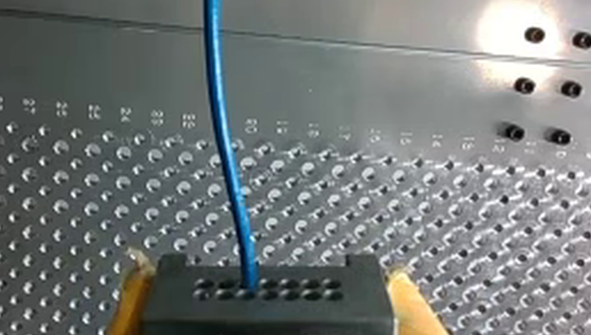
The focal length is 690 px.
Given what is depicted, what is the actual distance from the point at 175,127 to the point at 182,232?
7.2cm

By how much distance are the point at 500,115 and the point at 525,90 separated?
0.021 metres

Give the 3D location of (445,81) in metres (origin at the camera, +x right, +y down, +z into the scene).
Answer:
(0.093, -0.053, 0.439)

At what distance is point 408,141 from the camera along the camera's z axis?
1.470 ft

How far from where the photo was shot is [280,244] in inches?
18.15

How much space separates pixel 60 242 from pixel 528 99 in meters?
0.316

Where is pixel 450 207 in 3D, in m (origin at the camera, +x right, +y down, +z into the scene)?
(0.102, 0.027, 0.462)

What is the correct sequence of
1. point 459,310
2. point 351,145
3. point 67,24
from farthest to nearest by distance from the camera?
1. point 459,310
2. point 351,145
3. point 67,24

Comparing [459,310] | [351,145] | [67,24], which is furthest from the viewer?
[459,310]

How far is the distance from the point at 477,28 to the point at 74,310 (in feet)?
1.056

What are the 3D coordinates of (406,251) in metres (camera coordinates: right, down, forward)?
(0.075, 0.057, 0.470)

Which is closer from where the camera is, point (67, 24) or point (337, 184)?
point (67, 24)

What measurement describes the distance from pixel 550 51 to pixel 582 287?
0.540 ft

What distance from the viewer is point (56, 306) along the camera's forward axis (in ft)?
1.521

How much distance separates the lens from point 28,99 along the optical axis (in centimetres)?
42.6

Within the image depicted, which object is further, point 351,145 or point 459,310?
point 459,310

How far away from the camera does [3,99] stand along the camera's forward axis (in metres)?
0.425

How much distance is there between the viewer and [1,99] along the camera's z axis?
1.395 feet

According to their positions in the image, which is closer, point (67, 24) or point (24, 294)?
point (67, 24)

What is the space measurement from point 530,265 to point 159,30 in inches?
11.40

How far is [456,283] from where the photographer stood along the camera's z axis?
0.478 meters

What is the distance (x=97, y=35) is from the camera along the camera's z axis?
41.9cm

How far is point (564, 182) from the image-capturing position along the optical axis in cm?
46.2
